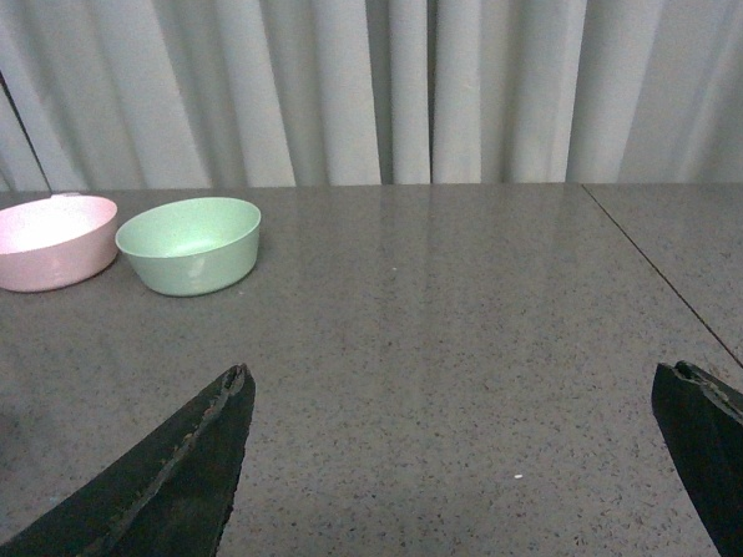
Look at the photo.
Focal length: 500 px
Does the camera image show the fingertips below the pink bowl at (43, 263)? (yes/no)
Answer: yes
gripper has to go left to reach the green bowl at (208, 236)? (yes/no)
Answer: yes
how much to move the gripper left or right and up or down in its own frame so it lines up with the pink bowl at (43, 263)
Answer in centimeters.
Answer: 29.5cm left and 12.7cm down
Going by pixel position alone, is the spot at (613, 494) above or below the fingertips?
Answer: below
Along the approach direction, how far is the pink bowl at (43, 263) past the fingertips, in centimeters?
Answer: 26.4cm
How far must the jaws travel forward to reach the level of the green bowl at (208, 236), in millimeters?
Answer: 353mm
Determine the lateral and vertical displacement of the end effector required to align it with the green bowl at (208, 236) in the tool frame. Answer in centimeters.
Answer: 19.5cm left and 14.8cm down
